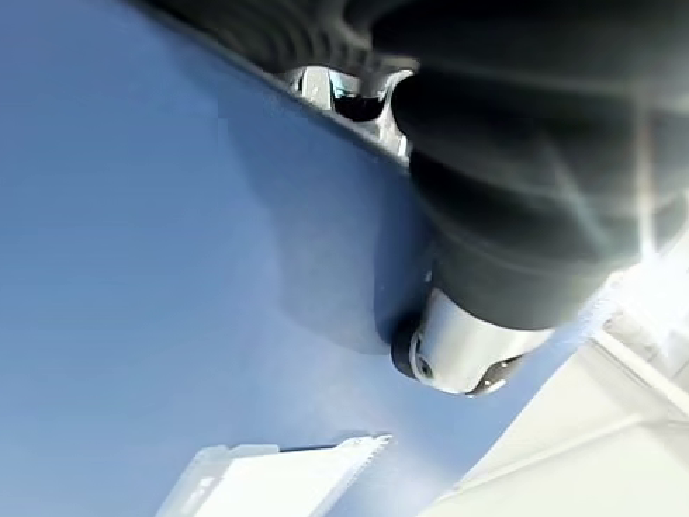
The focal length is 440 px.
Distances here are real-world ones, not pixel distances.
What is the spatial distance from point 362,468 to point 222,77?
5.18 inches

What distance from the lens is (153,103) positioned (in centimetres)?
6.2

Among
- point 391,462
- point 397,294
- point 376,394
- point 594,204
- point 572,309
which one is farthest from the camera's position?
point 391,462

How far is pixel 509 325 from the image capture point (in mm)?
90

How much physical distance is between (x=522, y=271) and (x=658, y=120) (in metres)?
0.032

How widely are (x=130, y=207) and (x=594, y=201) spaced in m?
0.069

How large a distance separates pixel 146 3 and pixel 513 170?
2.11 inches

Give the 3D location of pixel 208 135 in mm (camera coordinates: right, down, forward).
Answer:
(-21, -19, 68)

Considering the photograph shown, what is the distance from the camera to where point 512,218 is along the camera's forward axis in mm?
72

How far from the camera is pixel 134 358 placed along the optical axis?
0.278ft

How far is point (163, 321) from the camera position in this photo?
8.4cm

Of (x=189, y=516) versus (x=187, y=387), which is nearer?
(x=187, y=387)

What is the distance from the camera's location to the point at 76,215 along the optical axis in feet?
0.214

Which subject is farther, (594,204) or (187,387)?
(187,387)

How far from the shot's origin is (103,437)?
0.300ft

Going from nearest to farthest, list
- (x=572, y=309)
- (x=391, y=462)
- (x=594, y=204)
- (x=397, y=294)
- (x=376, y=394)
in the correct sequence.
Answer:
(x=594, y=204)
(x=572, y=309)
(x=397, y=294)
(x=376, y=394)
(x=391, y=462)

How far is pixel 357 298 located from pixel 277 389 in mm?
32

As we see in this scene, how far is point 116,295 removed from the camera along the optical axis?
7.6 cm

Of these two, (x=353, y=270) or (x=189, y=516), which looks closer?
(x=353, y=270)

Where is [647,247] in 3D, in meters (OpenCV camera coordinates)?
(0.045, -0.001, 0.070)

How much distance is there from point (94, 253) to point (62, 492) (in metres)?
0.065

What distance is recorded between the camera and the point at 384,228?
96mm

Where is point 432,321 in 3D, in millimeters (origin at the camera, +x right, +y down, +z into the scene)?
(20, 15, 102)
